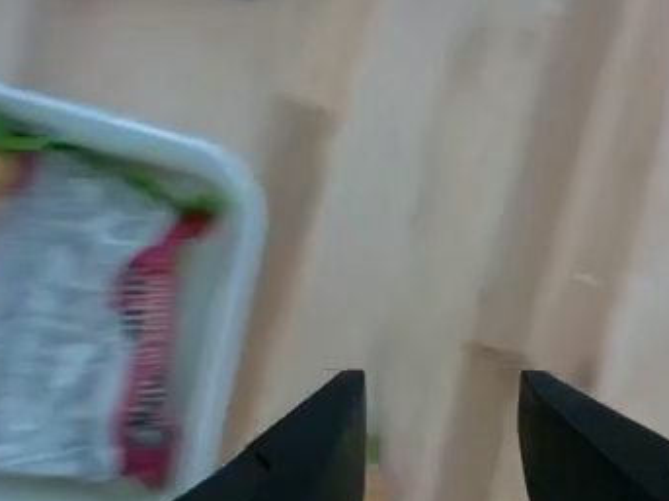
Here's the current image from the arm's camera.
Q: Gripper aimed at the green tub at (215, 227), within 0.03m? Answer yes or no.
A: no
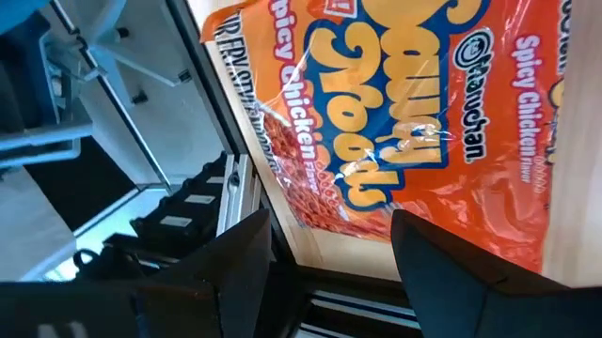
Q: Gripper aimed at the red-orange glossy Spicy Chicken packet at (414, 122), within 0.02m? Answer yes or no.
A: no
